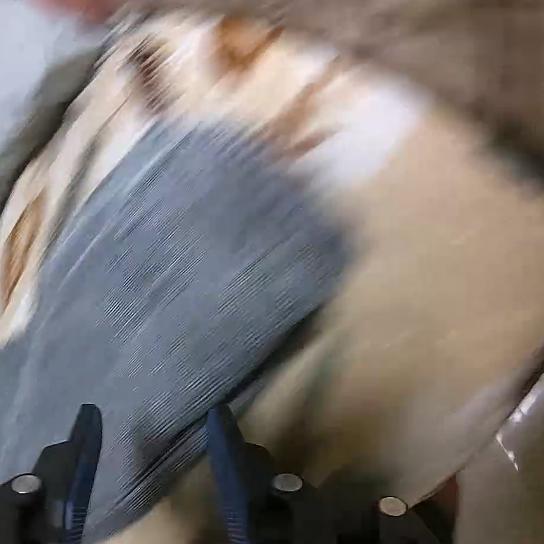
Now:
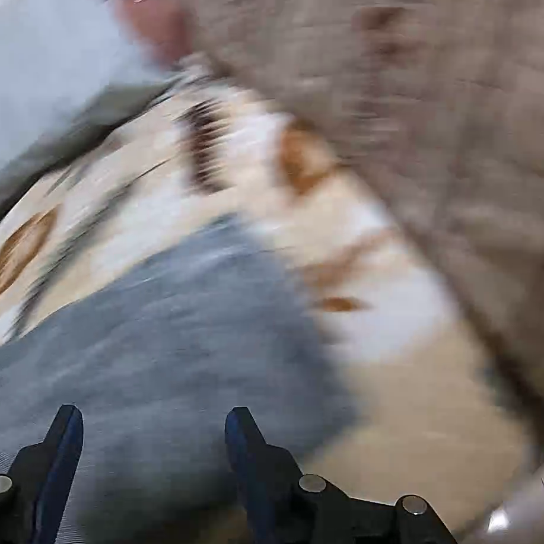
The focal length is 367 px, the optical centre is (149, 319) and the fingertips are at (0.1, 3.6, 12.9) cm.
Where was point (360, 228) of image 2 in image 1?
[306, 73]
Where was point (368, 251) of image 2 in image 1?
[320, 88]
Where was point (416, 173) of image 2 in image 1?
out of view
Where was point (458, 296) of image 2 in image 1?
[424, 87]
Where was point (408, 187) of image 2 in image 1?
[333, 13]
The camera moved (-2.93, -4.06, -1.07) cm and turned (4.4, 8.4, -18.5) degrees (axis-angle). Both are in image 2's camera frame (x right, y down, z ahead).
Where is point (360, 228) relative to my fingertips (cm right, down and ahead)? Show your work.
Same point in image 1: (306, 73)
Lens distortion: too large to triangulate
Estimated depth ≈ 20.2 cm
Right of the camera ≈ 13.6 cm
Down from the camera ≈ -5.9 cm
From the fingertips = (right, down, depth) − fingertips = (13.6, -5.9, 20.2) − (0.1, 3.6, 12.9) = (13.5, -9.5, 7.3) cm
Between the fingers? no
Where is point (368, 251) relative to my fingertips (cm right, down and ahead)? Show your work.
Same point in image 1: (320, 88)
Lens distortion: too large to triangulate
Estimated depth ≈ 18.9 cm
Right of the camera ≈ 13.2 cm
Down from the camera ≈ -4.1 cm
From the fingertips = (right, down, depth) − fingertips = (13.2, -4.1, 18.9) − (0.1, 3.6, 12.9) = (13.1, -7.7, 6.0) cm
Between the fingers? no
